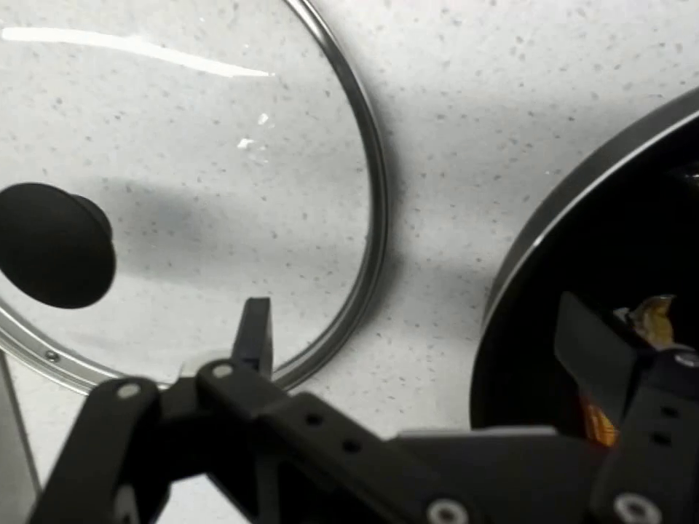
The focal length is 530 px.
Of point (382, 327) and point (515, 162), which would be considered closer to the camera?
point (515, 162)

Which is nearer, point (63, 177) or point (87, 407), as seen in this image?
point (87, 407)

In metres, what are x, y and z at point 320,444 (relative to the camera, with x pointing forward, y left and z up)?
(0.084, 0.005, -0.029)

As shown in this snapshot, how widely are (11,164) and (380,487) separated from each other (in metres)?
0.287

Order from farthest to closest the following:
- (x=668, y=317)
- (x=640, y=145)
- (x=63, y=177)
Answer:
(x=63, y=177) → (x=668, y=317) → (x=640, y=145)

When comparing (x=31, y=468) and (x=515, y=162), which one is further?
(x=31, y=468)

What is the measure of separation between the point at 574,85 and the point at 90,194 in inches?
9.44

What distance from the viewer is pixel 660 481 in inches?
3.04

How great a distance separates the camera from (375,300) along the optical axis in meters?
0.285

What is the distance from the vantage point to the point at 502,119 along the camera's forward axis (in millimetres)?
231

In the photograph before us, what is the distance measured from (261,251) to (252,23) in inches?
4.38

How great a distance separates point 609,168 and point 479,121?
69 mm

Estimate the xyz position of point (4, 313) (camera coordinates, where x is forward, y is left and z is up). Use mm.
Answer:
(329, 223, -33)

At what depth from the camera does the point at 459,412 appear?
31.2 centimetres

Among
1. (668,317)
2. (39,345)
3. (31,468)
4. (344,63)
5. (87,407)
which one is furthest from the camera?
(31,468)

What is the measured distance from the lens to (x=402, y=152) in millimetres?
244

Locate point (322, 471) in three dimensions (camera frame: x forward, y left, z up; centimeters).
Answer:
(8.2, 0.4, -3.2)

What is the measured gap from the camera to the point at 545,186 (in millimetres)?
243

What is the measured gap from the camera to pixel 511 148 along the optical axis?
0.237 m

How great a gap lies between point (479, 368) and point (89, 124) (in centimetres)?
21.8

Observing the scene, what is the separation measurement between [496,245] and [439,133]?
0.061m

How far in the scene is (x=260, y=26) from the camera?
226mm

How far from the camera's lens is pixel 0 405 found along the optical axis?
370 millimetres
